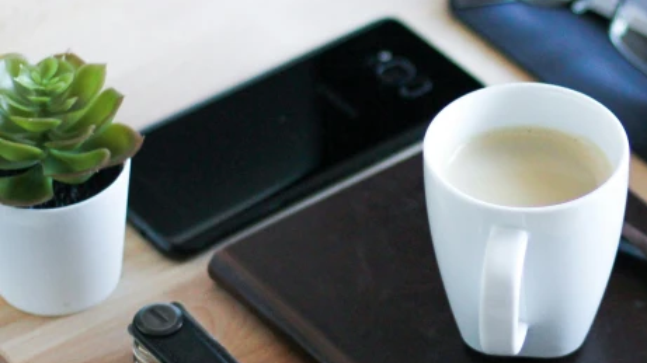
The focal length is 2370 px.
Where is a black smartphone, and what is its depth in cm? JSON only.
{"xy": [288, 135], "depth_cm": 98.8}
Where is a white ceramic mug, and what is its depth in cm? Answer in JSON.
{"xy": [525, 245], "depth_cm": 81.6}
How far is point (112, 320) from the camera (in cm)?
90.7
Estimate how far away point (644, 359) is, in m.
0.873
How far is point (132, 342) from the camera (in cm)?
89.1
